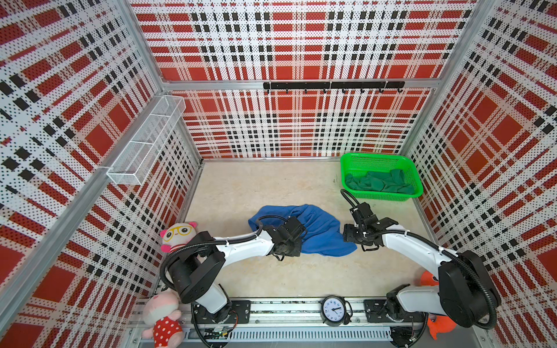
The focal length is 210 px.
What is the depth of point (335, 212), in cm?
100.3
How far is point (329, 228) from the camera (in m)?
0.935
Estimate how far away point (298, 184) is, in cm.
112.5
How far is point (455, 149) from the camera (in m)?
0.863
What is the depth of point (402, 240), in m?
0.554
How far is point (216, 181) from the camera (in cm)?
115.0
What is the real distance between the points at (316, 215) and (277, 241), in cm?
39.7
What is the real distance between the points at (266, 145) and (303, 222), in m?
0.530
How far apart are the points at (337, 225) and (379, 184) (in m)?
0.292
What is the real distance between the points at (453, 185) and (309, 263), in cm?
67.4
